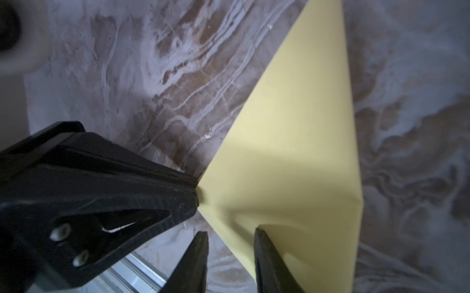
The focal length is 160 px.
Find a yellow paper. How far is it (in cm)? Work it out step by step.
Location: (279, 181)
Endpoints: (219, 149), (356, 145)
Apparent size = sqrt((356 - 219)**2 + (149 - 145)**2) = 137 px
Physical size ~ 7.0 cm
Distance from the camera = focal length * physical size / apparent size = 160 * 7.0 / 137 = 8.2 cm
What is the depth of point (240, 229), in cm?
10.6
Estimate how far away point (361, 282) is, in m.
0.082
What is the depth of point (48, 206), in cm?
6.8
